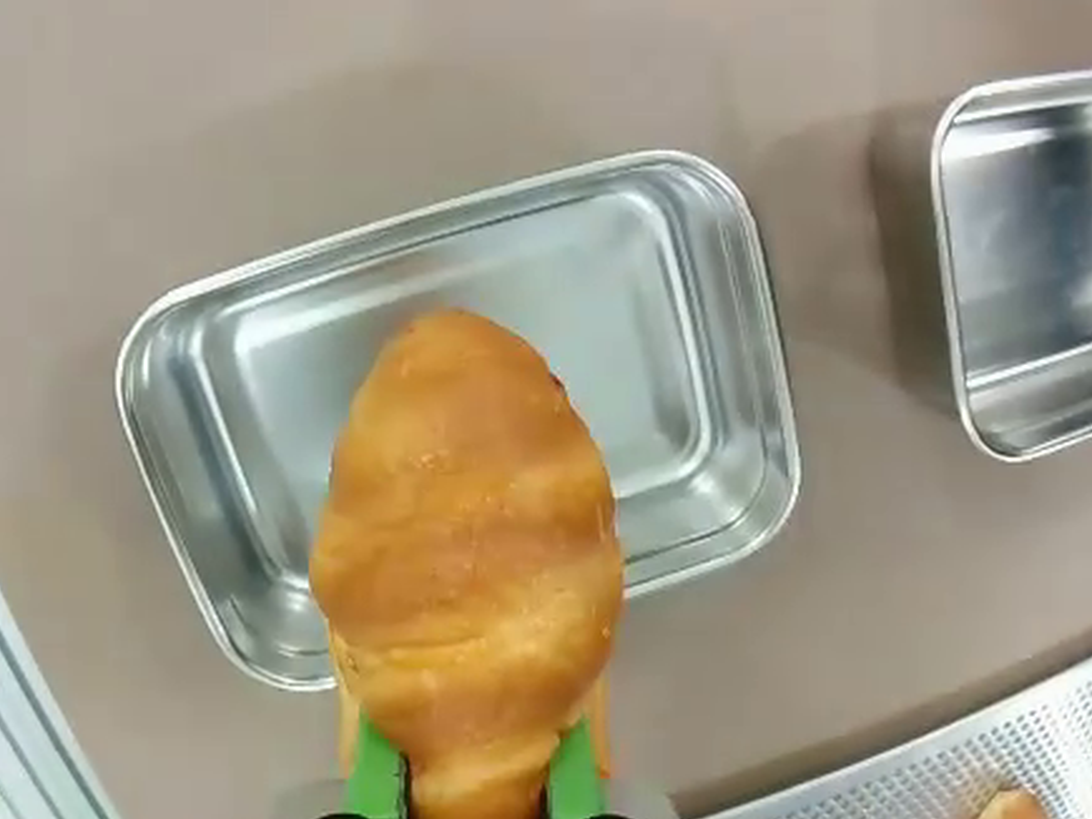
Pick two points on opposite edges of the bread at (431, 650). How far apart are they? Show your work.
Physical size ≈ 3.7 cm
Endpoints: (331, 636), (599, 675)
Size in pixels = √((599 - 331)² + (675 - 636)²) = 271 px
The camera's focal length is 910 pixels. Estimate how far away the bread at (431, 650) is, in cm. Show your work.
Distance = focal length × physical size / size in pixels = 910 × 3.7 / 271 = 12.4 cm
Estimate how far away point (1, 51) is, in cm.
25.0
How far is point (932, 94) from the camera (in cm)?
28.6
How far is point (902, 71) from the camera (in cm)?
28.2
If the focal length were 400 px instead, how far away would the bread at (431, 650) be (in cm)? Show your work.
Distance = focal length × physical size / size in pixels = 400 × 3.7 / 271 = 5.5 cm
